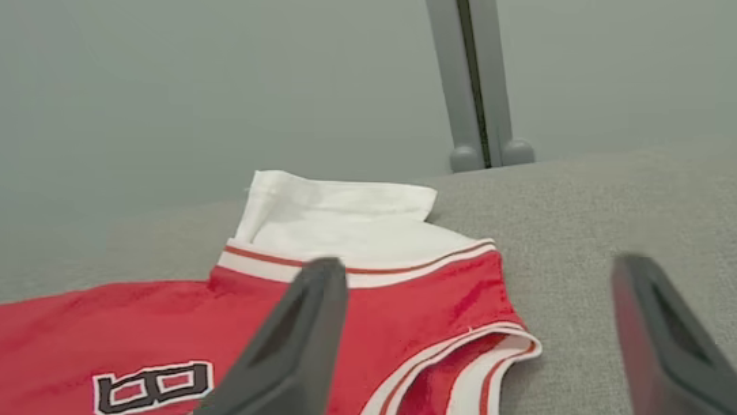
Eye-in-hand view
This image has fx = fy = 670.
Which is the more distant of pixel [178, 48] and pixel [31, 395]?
pixel [178, 48]
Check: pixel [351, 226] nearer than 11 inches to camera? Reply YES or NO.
NO.
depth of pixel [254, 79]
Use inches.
35.5
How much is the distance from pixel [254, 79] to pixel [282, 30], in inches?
3.0
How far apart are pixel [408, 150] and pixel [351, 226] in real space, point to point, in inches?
20.1
